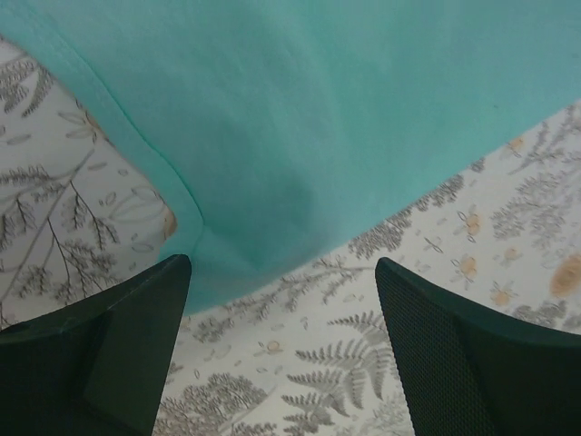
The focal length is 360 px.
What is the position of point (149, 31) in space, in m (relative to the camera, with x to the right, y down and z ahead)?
(-0.056, -0.080, 0.148)

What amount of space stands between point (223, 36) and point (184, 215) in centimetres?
8.6

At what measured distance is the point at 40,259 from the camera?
0.17 metres

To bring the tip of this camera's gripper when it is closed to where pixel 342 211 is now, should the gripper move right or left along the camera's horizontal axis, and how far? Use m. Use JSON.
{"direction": "right", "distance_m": 0.036}

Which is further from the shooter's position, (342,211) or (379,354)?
(379,354)

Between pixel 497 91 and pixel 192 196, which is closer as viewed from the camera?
pixel 192 196

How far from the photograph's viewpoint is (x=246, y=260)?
0.639 ft

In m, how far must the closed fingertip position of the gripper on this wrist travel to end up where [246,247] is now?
0.05

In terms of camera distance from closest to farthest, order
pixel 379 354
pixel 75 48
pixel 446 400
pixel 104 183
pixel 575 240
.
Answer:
pixel 446 400, pixel 75 48, pixel 104 183, pixel 379 354, pixel 575 240

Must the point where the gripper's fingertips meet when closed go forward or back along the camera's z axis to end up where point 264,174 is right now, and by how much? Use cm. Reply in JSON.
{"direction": "forward", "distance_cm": 3.7}

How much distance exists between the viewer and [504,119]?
0.749 ft

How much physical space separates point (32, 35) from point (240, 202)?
0.356 feet

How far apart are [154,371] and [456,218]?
8.37 inches

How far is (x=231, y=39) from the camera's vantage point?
0.524ft

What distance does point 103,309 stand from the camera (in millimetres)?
87

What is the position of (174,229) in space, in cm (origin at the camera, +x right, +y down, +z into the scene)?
(-5.5, 0.4, 18.1)

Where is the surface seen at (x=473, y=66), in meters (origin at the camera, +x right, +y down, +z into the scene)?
(0.112, -0.091, 0.207)

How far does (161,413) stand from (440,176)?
0.23 m

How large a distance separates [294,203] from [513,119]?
159 mm

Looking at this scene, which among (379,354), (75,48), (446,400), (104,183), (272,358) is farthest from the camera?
(379,354)

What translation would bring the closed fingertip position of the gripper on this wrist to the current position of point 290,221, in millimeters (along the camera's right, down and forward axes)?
(5, -18, 48)

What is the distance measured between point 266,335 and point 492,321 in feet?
0.53

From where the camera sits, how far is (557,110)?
241 millimetres

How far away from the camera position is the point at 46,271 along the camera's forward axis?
0.549 feet

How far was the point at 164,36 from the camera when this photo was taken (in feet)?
0.49

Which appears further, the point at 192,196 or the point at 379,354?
the point at 379,354

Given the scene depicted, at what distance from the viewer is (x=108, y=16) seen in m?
0.14
